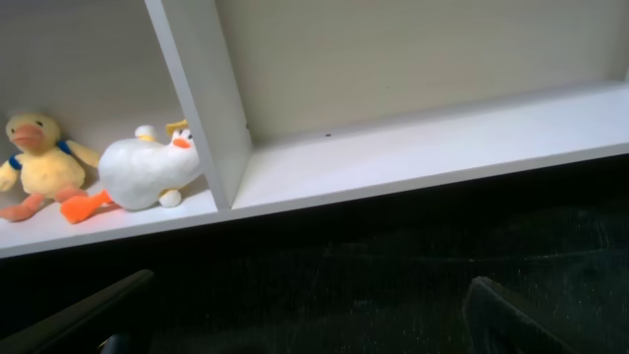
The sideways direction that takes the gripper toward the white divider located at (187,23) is left.
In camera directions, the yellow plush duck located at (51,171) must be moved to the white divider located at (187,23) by 20.6cm to the right, 12.9cm up and 10.4cm back.
